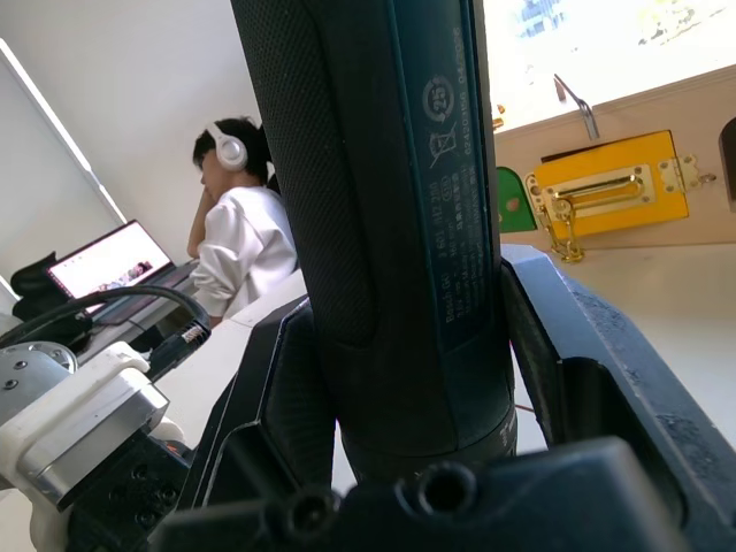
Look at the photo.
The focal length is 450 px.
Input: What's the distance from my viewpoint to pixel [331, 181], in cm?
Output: 6.1cm
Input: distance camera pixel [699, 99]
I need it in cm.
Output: 29.2cm
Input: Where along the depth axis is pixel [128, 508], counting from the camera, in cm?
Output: 15.7cm
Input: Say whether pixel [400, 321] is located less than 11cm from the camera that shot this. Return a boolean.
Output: True
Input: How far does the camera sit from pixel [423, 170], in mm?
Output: 61mm
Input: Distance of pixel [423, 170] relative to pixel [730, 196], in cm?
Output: 34.8cm
